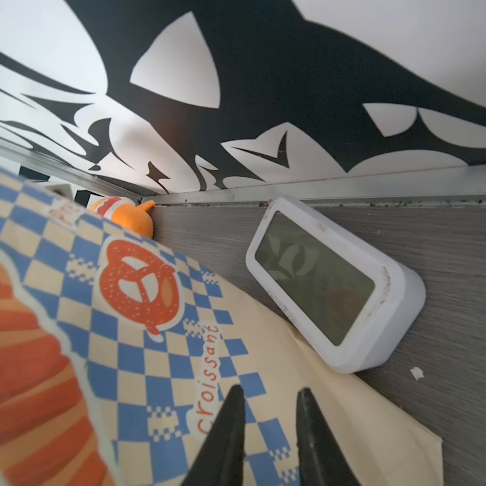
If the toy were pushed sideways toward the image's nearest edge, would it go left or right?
left
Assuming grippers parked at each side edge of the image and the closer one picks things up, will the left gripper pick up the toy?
yes
